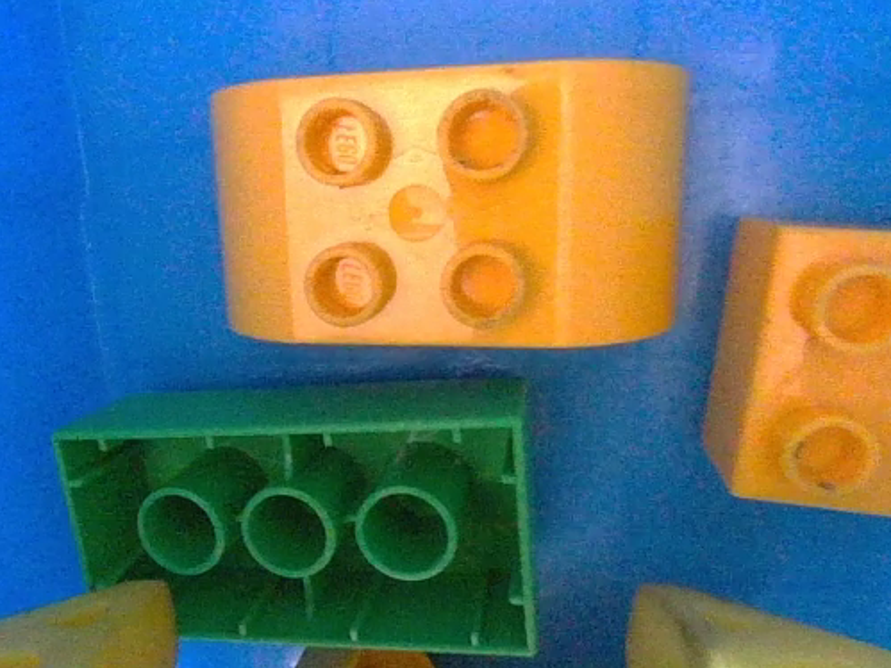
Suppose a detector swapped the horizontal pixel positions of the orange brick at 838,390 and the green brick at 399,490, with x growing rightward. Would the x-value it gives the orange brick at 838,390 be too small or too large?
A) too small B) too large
A)
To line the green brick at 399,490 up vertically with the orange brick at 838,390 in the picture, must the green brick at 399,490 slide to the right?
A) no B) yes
B)
